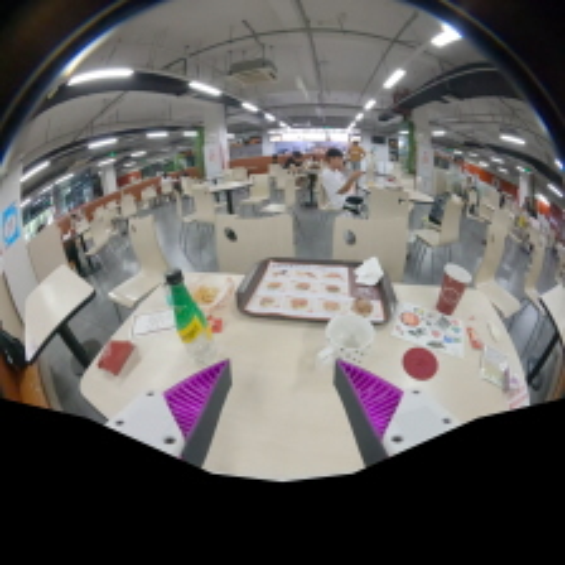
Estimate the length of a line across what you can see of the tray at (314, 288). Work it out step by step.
Actual size ~ 44.0 cm
Opposite edges: (240, 287), (394, 293)
Size in pixels = sqrt((394 - 240)**2 + (293 - 287)**2) = 154 px
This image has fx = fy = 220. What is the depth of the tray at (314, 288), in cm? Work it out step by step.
Distance = focal length * actual size / size in pixels = 220 * 44.0 / 154 = 62.9 cm
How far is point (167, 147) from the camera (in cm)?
602.7
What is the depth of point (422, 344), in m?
0.434
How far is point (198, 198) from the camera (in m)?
2.315
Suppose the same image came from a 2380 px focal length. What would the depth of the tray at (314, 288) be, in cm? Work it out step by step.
Distance = focal length * actual size / size in pixels = 2380 * 44.0 / 154 = 680.0 cm
